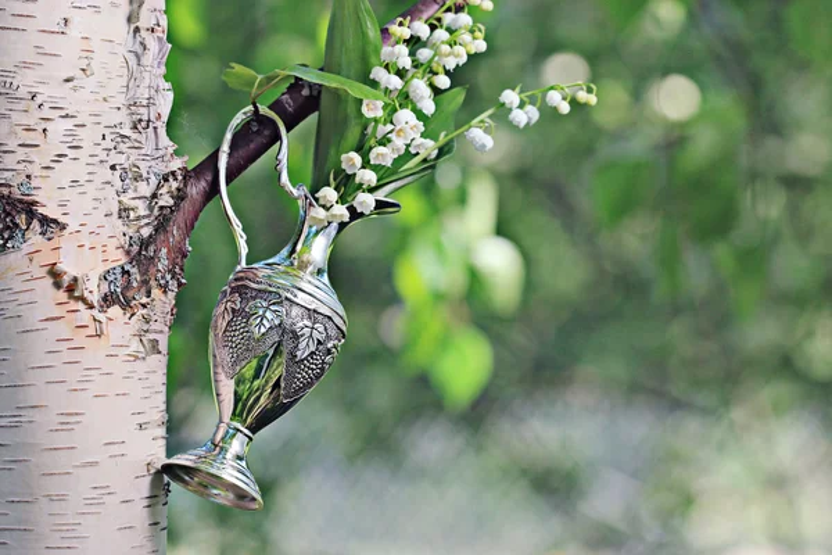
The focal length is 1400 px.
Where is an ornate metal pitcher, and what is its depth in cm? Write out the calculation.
Position in the image: (265, 337)
Opposite edges: (223, 504), (279, 118)
Size in the image = √((279 - 223)² + (504 - 118)²) = 390 px
Actual size ≈ 13.1 cm
Depth = focal length · actual size / size in the image = 1400 · 13.1 / 390 = 47.0 cm
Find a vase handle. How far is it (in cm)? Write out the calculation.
Position in the image: (278, 167)
Opposite edges: (237, 267), (262, 107)
Size in the image = √((262 - 237)² + (267 - 107)²) = 162 px
Actual size ≈ 5.5 cm
Depth = focal length · actual size / size in the image = 1400 · 5.5 / 162 = 47.5 cm
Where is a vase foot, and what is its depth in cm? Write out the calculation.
Position in the image: (218, 472)
Opposite edges: (171, 458), (258, 487)
Size in the image = √((258 - 171)² + (487 - 458)²) = 92 px
Actual size ≈ 3.1 cm
Depth = focal length · actual size / size in the image = 1400 · 3.1 / 92 = 47.2 cm
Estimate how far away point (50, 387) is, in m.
0.437
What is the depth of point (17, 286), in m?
0.438
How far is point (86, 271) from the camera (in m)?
0.445
